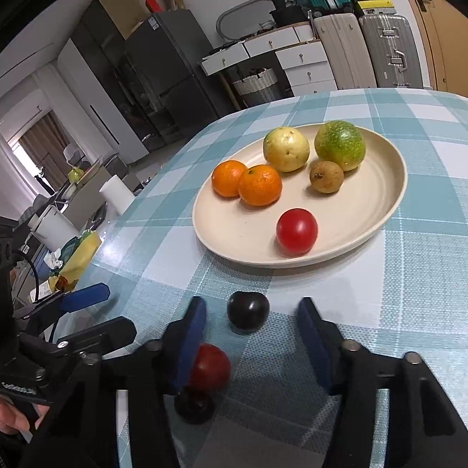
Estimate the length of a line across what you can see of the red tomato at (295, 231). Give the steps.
True span ≈ 2.7 cm
Endpoints: (276, 231), (317, 231)
Span in pixels = 317 − 276 = 41 px
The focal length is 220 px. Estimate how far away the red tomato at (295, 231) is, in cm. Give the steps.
Distance = focal length × true span / span in pixels = 220 × 2.7 / 41 = 14.5 cm
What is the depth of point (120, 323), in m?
0.11
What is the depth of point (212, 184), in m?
0.23
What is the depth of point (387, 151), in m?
0.15
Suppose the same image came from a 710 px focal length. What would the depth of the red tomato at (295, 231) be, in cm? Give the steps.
Distance = focal length × true span / span in pixels = 710 × 2.7 / 41 = 46.8 cm
